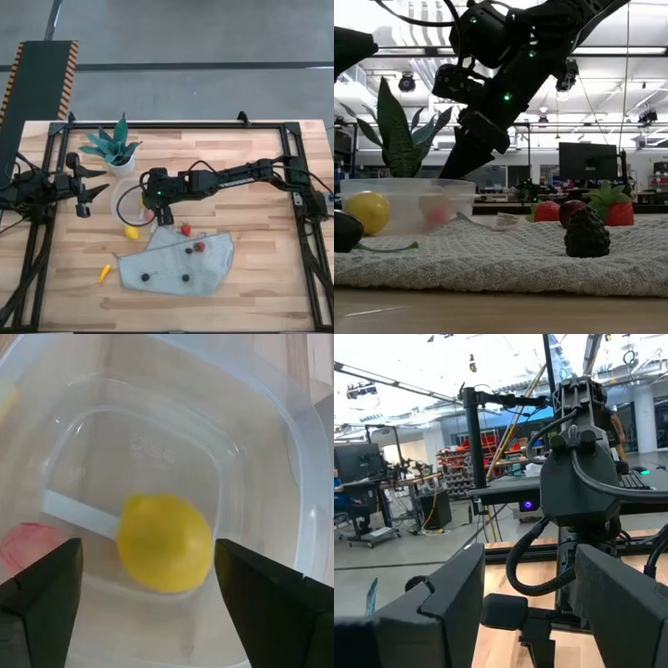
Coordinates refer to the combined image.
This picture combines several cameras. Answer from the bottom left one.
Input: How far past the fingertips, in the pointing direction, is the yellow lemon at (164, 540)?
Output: 2.5 cm
